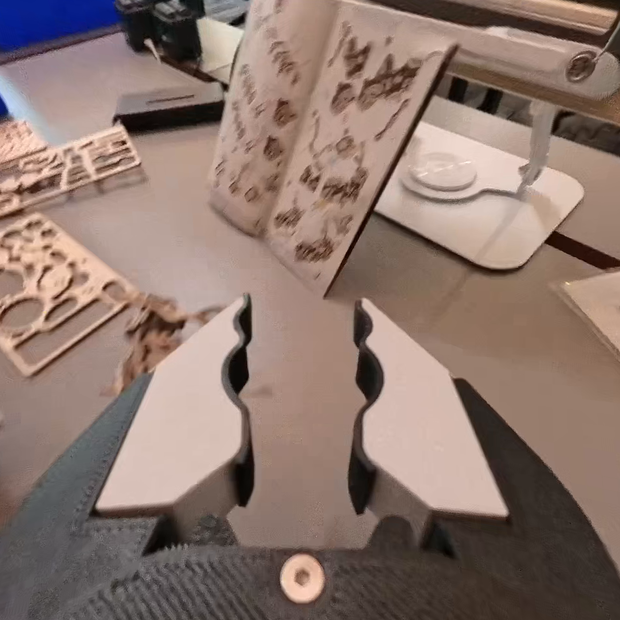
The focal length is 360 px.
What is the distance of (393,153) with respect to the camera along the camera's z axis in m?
0.219

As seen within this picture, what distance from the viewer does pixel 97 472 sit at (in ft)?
0.215

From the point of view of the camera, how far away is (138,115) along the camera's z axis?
1.405 feet

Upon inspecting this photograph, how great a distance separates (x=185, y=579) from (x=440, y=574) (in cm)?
3.6

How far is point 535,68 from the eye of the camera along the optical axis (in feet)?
0.592

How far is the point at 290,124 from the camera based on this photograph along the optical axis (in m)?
0.271

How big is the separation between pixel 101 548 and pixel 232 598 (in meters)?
0.024

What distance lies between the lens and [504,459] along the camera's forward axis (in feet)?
0.230

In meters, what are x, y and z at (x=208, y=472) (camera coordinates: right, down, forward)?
(-0.019, 0.031, 0.066)

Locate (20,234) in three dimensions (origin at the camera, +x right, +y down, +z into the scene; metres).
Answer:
(-0.265, -0.067, 0.327)

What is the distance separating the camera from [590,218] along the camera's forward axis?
0.324 meters

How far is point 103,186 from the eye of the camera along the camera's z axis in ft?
1.218

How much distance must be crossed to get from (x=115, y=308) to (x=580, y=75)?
305 mm

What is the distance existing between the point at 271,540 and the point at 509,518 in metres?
0.149

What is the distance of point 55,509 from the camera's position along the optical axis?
0.059 m

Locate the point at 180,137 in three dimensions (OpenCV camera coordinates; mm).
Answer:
(-153, -200, 431)
